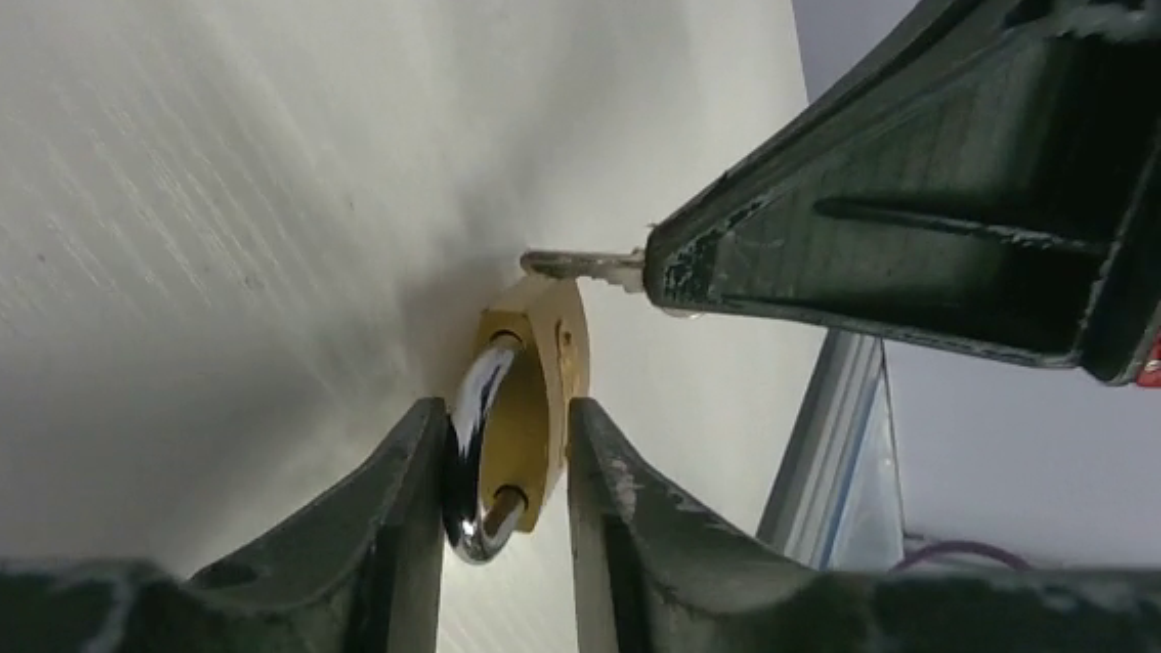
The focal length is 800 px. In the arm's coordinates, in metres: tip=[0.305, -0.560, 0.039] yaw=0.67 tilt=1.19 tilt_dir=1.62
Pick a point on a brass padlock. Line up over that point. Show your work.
Brass padlock: at (527, 375)
Spot straight below the gripper: (429, 403)
Offset right in the picture ≈ 0.007 m
Offset up in the picture ≈ 0.006 m
Picture right, in the arm's axes = (cos(yaw), sin(yaw)) = (cos(0.67), sin(0.67)) = (0.784, 0.621)
Picture up, in the arm's axes = (-sin(yaw), cos(yaw)) = (-0.621, 0.784)
Move = offset right × picture right + offset up × picture up = 0.007 × (0.784, 0.621) + 0.006 × (-0.621, 0.784) = (0.002, 0.009) m
Goal = tip + move = (0.305, -0.560) + (0.002, 0.009) = (0.307, -0.551) m
Length of the move = √(0.002² + 0.009²) = 0.009 m
Lined up before the move (within 0.02 m)? 0.009 < 0.02, so yes
